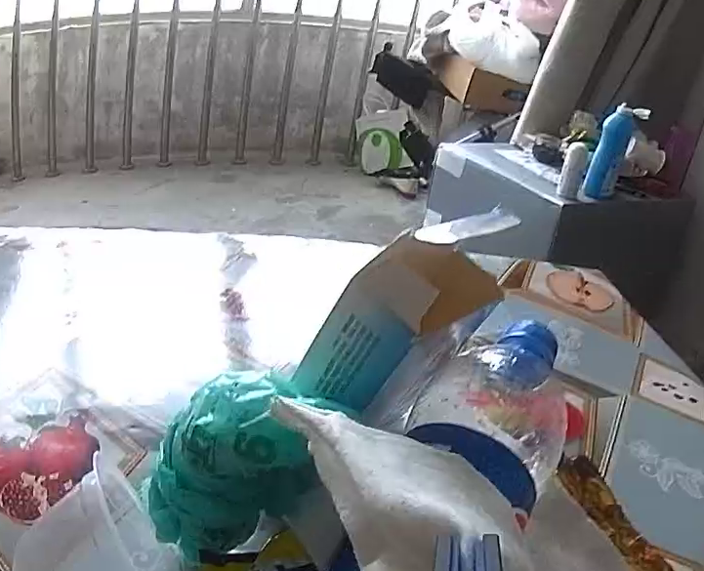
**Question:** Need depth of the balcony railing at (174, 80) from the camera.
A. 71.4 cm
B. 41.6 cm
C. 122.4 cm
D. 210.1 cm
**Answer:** D

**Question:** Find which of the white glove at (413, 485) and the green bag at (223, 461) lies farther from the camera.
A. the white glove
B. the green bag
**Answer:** B

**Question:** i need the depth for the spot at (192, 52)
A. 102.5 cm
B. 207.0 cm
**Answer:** B

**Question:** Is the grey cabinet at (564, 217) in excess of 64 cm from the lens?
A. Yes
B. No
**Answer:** A

